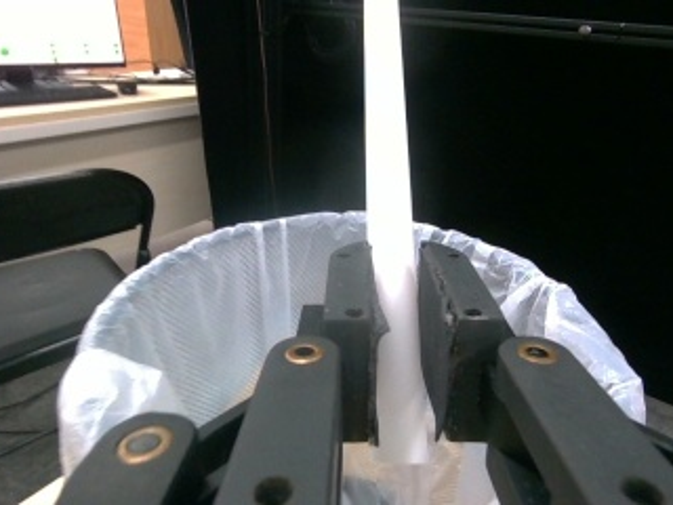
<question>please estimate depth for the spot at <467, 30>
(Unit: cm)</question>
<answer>109.2</answer>
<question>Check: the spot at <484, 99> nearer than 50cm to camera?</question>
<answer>No.</answer>
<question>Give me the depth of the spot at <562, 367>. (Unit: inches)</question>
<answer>2.6</answer>
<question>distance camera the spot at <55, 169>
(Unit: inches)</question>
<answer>54.4</answer>
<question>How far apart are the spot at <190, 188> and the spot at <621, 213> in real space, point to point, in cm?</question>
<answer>146.3</answer>
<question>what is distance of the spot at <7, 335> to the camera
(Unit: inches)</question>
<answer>36.8</answer>
